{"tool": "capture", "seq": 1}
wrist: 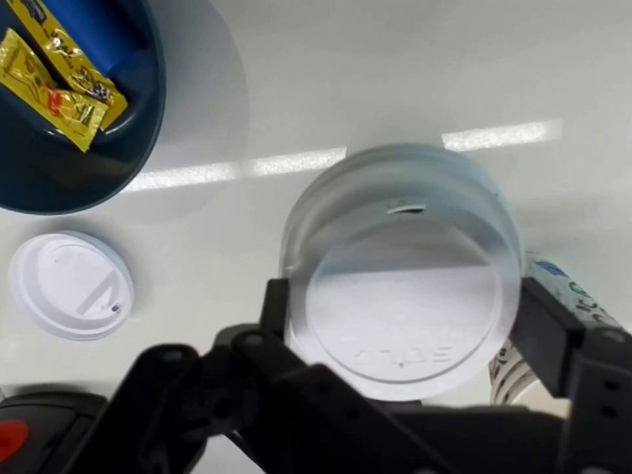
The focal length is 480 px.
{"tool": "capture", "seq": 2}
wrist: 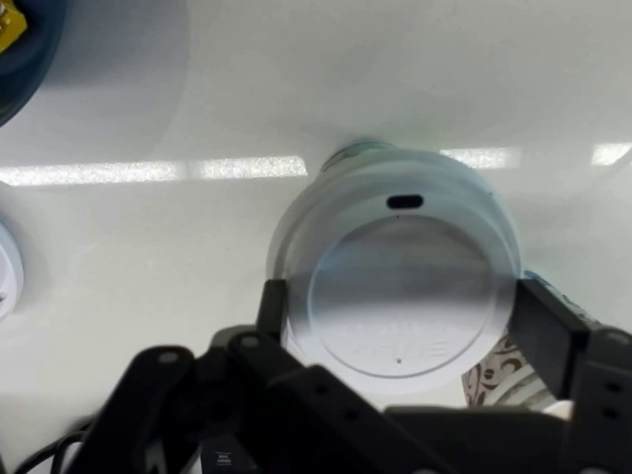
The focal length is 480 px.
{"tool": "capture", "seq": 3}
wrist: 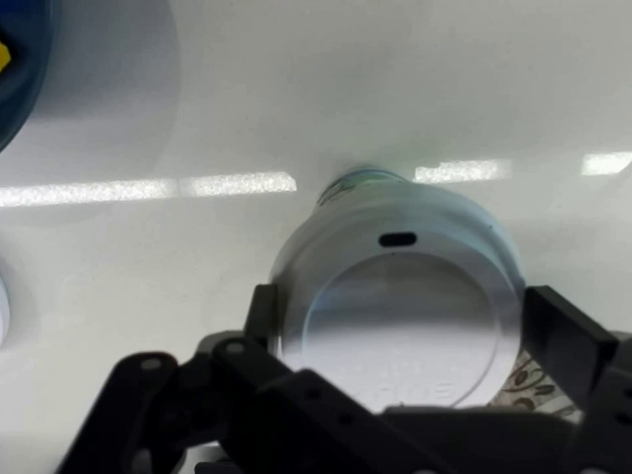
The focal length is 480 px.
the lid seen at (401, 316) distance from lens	15.0 centimetres.
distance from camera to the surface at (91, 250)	27.7 centimetres.
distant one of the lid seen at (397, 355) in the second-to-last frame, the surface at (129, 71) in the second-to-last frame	The surface at (129, 71) in the second-to-last frame.
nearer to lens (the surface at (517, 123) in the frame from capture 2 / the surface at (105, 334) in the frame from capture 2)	The surface at (517, 123) in the frame from capture 2.
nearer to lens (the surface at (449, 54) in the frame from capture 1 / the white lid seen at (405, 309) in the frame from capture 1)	The white lid seen at (405, 309) in the frame from capture 1.
